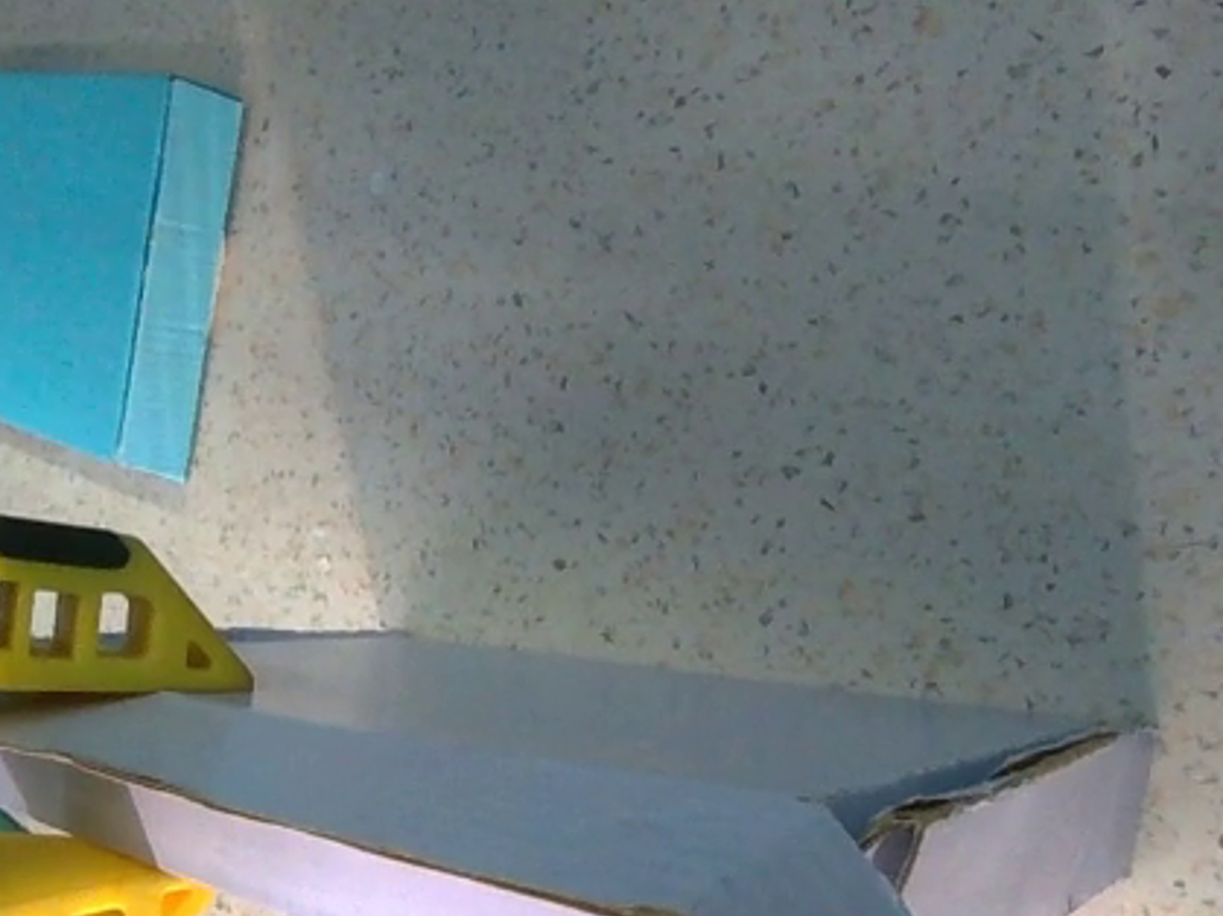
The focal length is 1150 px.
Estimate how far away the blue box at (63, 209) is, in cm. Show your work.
Actual span: about 12.9 cm
Endpoints: (32, 434), (83, 75)
Apparent span = sqrt((83 - 32)^2 + (434 - 75)^2) = 363 px
Distance = focal length * actual span / apparent span = 1150 * 12.9 / 363 = 40.9 cm
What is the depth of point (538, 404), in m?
0.310
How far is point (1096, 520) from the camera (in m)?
0.223
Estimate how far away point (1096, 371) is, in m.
0.223
